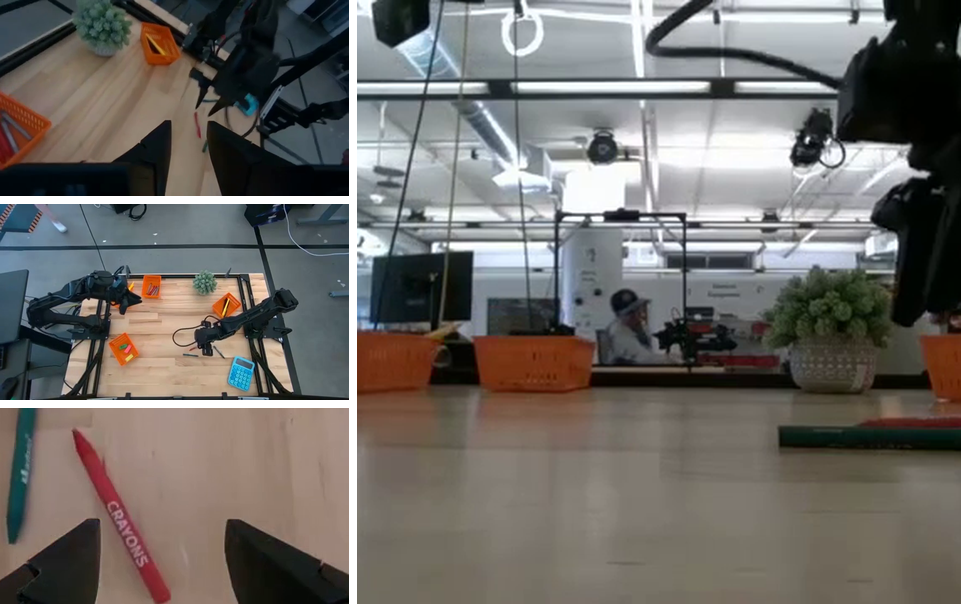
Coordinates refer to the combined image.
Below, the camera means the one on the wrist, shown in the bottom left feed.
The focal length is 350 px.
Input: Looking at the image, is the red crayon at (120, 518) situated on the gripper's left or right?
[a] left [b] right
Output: a
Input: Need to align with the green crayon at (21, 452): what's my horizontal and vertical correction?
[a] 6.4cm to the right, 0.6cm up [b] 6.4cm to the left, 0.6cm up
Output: b
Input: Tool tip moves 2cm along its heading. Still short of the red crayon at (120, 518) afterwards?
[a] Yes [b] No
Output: a
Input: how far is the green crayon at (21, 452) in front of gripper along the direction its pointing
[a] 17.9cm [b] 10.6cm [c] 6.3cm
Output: c
